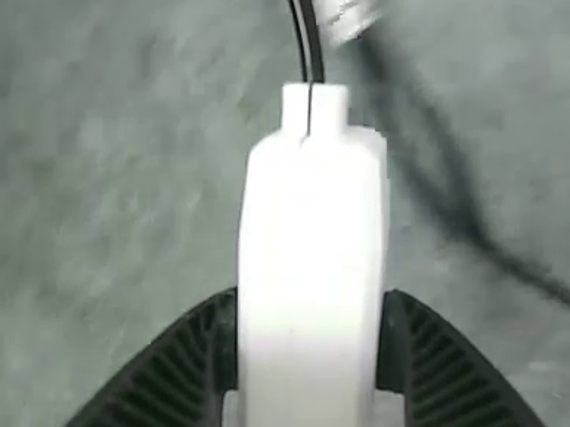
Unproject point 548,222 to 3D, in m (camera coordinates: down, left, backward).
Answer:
(0.003, -0.087, -0.217)

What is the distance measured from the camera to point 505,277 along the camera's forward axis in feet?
0.723

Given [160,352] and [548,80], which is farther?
[548,80]

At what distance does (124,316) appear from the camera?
21.6 centimetres

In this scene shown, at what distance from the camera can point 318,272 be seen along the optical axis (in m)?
0.115

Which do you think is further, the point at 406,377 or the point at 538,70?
the point at 538,70

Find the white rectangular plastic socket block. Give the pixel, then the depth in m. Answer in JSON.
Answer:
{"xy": [312, 246], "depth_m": 0.115}

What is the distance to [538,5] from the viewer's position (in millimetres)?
199

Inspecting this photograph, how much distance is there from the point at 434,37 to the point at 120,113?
3.79 inches

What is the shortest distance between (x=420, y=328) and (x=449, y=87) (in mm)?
107

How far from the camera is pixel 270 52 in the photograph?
19.7 cm

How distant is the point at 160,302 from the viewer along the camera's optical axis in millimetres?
216

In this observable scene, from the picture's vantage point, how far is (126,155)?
204 mm

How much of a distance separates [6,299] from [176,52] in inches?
3.60

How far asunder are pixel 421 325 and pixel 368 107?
9.9cm

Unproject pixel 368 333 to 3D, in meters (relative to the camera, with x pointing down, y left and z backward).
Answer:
(0.021, -0.015, -0.117)

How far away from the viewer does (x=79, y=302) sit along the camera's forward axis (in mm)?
214

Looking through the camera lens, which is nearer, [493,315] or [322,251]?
[322,251]
